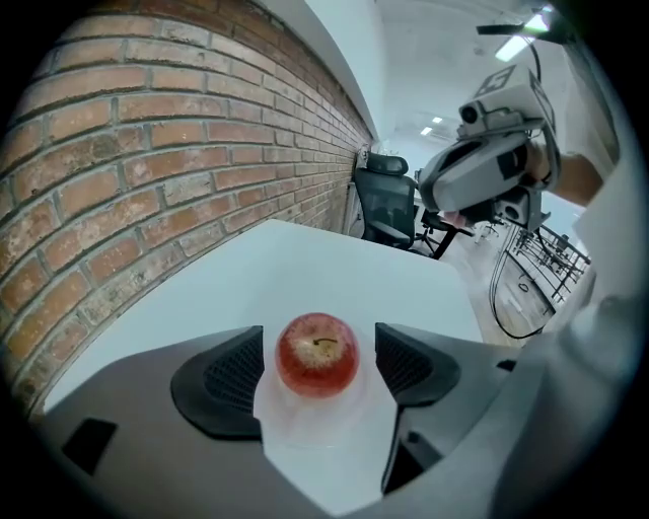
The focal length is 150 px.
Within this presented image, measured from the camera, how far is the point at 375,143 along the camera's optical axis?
2.411m

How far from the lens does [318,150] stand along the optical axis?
0.702 meters

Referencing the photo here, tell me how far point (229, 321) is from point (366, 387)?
20.3 cm

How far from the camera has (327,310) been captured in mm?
227

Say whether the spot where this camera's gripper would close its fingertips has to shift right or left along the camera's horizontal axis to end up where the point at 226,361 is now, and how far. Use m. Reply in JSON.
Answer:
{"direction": "left", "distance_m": 0.047}

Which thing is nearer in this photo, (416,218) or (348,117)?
(348,117)

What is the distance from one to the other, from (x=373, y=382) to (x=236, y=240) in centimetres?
41.5

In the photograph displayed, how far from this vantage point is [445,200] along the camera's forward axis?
8.4cm

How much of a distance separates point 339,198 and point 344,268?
3.613 feet

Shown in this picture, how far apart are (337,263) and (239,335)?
0.891 ft

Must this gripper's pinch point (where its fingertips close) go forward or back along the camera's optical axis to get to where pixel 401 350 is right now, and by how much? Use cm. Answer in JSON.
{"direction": "back", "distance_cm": 4.9}

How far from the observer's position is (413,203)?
1016mm

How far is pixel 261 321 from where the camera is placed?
203 mm

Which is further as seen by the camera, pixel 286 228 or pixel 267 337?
pixel 286 228

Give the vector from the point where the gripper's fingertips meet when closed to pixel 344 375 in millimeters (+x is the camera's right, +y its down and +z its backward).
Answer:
(9, 38, 12)

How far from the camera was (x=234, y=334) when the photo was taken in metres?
0.066

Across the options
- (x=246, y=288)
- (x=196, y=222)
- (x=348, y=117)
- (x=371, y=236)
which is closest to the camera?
(x=246, y=288)

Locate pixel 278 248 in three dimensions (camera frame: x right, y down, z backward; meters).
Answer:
(-0.105, -0.017, -0.359)

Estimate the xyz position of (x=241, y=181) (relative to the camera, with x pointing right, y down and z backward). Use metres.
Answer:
(-0.215, -0.200, -0.360)

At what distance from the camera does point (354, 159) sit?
143.1 centimetres

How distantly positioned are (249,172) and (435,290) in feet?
1.771

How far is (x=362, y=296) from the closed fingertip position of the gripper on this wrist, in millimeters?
157

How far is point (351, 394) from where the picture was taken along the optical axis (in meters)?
0.132

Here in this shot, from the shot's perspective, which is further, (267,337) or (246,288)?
(246,288)

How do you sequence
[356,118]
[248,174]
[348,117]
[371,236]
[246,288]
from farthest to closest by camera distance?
[356,118] → [348,117] → [371,236] → [248,174] → [246,288]

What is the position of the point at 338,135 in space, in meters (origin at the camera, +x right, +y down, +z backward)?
(0.110, -0.817, -0.872)

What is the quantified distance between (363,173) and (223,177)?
0.878 metres
